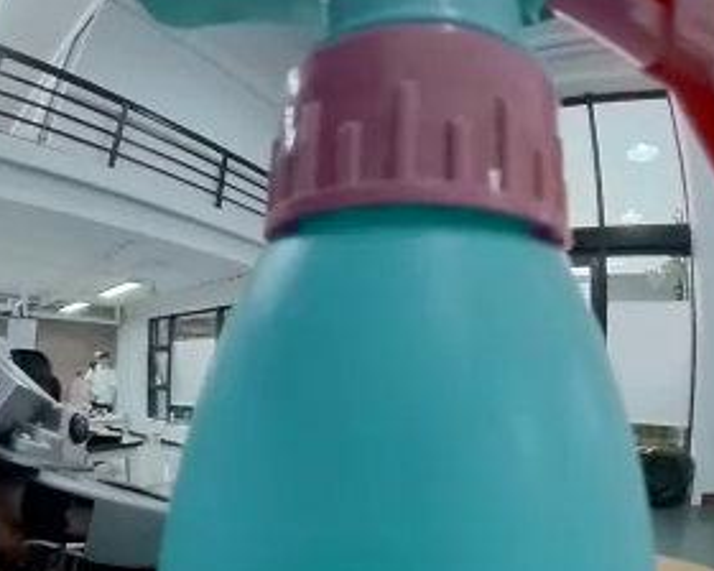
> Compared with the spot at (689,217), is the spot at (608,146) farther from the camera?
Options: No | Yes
Yes
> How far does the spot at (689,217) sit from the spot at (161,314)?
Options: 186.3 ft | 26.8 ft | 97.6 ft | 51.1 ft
26.8 ft
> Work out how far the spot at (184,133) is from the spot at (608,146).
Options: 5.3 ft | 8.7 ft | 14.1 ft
14.1 ft
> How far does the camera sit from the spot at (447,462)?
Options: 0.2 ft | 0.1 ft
0.2 ft
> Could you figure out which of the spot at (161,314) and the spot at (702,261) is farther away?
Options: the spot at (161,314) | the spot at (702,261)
the spot at (161,314)
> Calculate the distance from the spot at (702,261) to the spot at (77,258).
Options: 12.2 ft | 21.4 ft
21.4 ft
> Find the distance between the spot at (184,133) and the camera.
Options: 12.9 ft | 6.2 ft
12.9 ft
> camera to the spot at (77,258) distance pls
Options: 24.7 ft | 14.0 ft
14.0 ft
